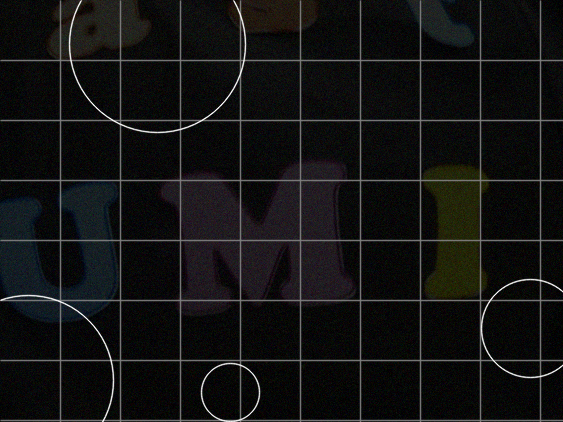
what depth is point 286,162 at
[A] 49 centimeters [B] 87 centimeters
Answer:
B
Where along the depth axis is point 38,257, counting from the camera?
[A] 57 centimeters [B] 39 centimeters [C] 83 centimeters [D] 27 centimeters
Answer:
C
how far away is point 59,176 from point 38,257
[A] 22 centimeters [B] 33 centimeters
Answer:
A
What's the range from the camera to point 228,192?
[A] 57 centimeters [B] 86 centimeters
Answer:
B
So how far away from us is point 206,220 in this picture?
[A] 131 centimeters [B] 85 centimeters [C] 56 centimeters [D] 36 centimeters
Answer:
B
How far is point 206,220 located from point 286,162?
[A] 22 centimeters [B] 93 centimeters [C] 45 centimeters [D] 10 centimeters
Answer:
A
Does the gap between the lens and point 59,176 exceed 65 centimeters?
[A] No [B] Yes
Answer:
B
